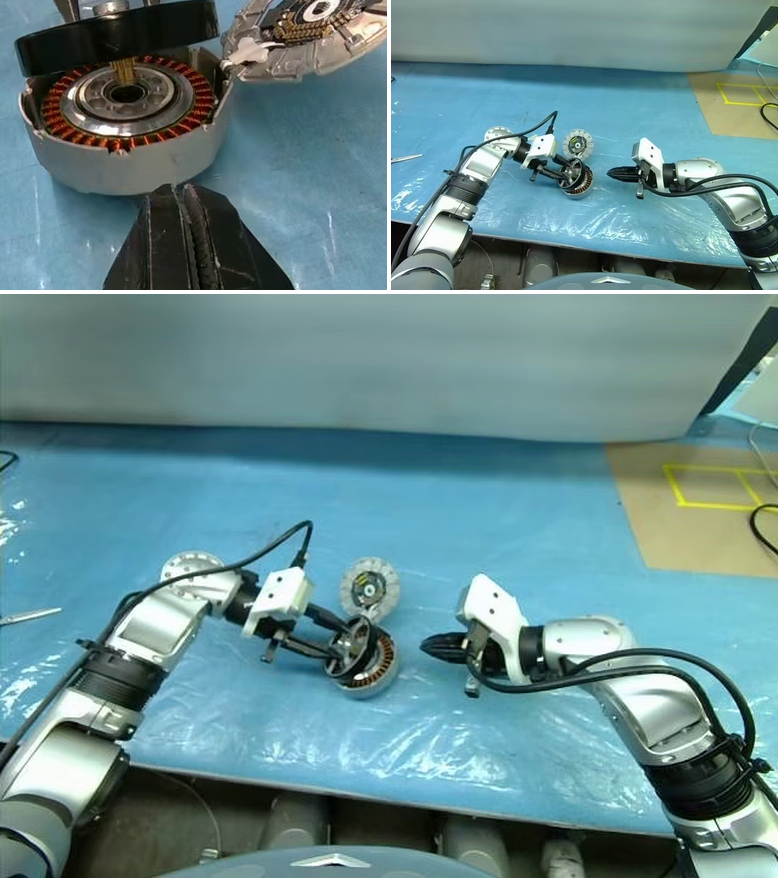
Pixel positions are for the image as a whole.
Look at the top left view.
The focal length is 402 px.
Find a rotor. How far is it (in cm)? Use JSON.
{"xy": [116, 30], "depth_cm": 12.4}
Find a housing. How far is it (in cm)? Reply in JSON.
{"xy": [125, 123], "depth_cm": 15.8}
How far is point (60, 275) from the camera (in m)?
0.167
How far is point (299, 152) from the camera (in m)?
0.183
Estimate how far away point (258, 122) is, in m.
0.194
